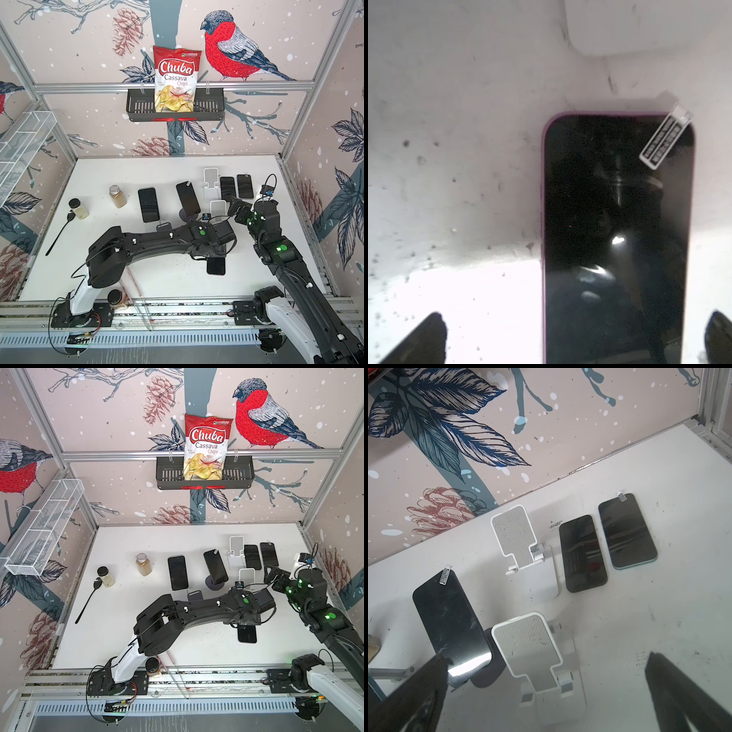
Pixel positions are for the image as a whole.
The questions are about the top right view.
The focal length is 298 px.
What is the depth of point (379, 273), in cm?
13.1
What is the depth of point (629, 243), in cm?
14.0
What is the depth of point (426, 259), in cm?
13.4
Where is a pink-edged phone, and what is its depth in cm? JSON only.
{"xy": [614, 264], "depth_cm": 14.0}
